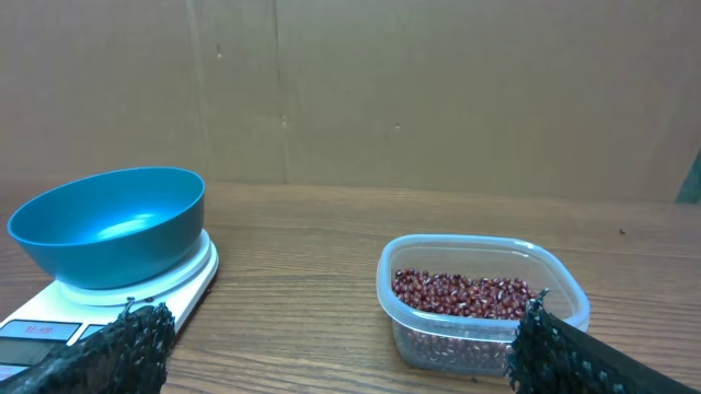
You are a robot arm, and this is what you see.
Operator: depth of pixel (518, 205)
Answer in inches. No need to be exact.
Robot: 22
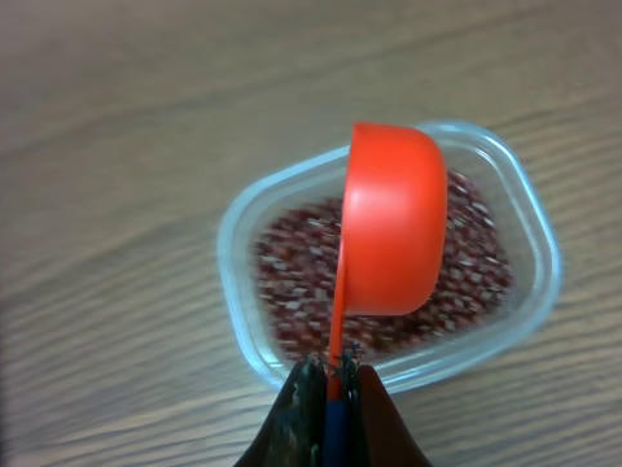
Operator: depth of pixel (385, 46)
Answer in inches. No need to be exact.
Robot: 12
